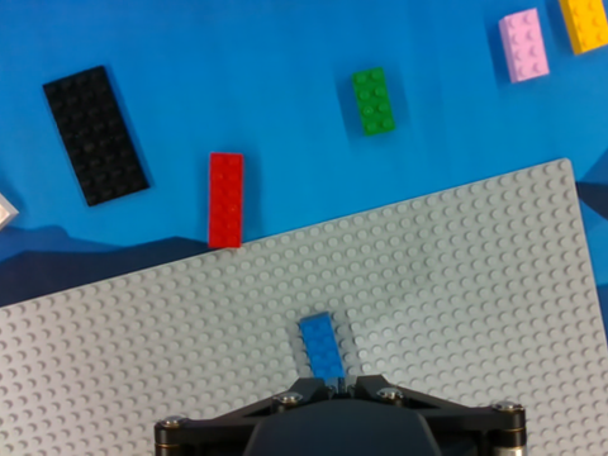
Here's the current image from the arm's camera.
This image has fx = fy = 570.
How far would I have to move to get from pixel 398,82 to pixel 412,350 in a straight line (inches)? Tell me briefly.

Looks like 5.6in.

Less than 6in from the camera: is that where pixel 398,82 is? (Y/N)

N

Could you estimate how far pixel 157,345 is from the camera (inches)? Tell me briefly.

I'd say 12.2in.

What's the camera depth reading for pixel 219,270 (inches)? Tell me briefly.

That's 12.0in.

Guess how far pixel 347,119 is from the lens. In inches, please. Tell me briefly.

11.7in or so.

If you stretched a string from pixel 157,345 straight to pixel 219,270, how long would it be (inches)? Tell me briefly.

Approximately 2.1in.

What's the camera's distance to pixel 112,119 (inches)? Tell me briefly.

11.7in or so.

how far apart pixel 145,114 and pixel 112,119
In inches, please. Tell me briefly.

About 0.6in apart.

